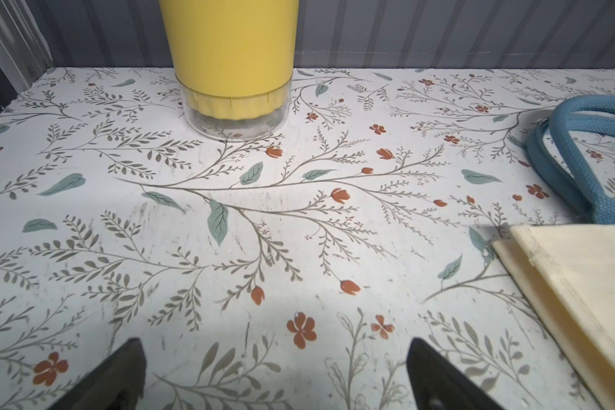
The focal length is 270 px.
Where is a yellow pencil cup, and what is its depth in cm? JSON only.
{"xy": [228, 8], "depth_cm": 16.9}
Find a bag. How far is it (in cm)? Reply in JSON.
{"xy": [579, 188], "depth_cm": 20.4}
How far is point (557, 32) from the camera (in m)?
0.406
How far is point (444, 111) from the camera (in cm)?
30.8
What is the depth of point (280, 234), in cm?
19.0
